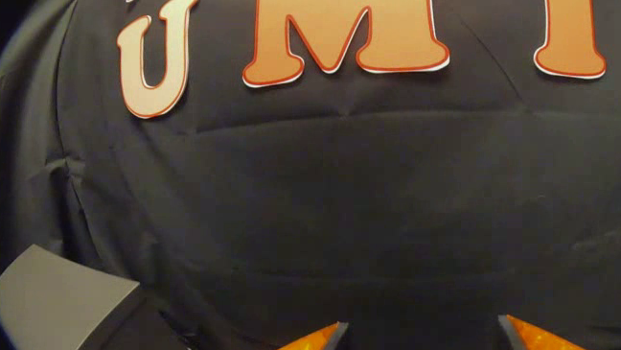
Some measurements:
The range from the camera to point (x=392, y=308) is 65 centimetres.
The distance between the lens and point (x=306, y=242) is 65 centimetres.
In the depth comparison of point (x=310, y=194) and point (x=384, y=111), the closer one is point (x=384, y=111).
Point (x=457, y=303) is at a depth of 60 centimetres.
The distance from the camera to point (x=503, y=312) comes out to 57 centimetres.
The range from the camera to point (x=513, y=206) is 50 centimetres.
